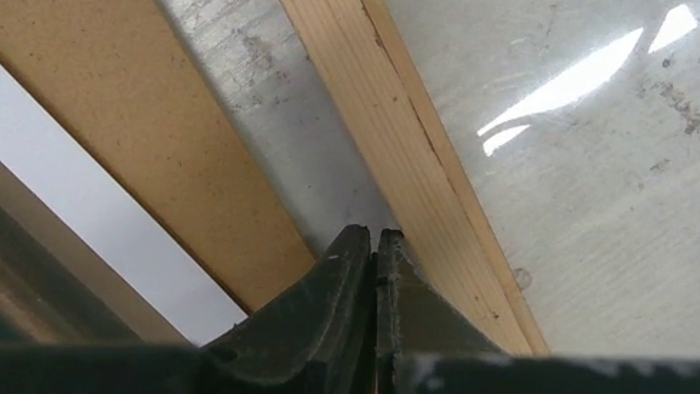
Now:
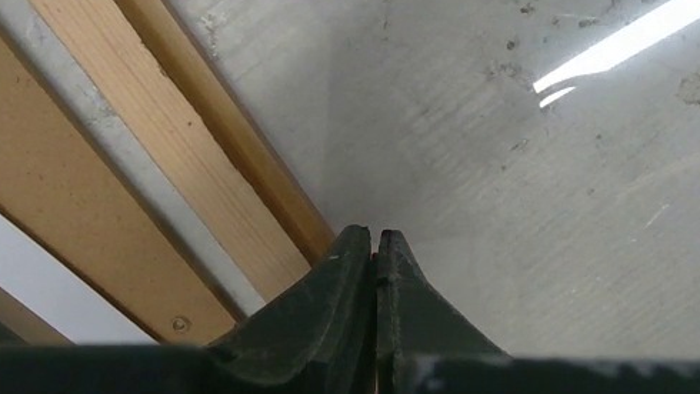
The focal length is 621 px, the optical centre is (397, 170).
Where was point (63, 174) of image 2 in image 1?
[204, 162]
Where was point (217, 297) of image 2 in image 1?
hidden
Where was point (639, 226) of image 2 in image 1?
out of view
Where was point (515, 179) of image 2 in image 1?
[651, 198]
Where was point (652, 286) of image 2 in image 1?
out of view
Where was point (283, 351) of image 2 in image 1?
on the gripper
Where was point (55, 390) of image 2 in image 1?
on the gripper
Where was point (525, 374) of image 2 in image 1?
on the gripper
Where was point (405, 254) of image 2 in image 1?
on the gripper
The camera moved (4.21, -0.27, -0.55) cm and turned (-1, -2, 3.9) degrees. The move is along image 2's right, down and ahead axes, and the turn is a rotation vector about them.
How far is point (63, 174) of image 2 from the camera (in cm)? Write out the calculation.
Same point in image 1: (204, 162)
Lens distortion: small
Corrected for the turn = (204, 162) rotated by (1, 2, -3.9) degrees = (227, 164)
Disparity in x = 227 - 63 = 164 px
Pixels from centre = 227 - 397 = -170 px
Depth = (focal length * move right - pixels from centre * move ahead) / disparity = (621 * 4.21 - (-170) * (-0.55)) / 164 = (2614.41 - 93.5) / 164 = 2520.91 / 164 = 15.4 cm
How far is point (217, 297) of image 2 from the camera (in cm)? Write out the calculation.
Same point in image 1: hidden, so can't triangulate
Estimated depth ≈ 16.7 cm
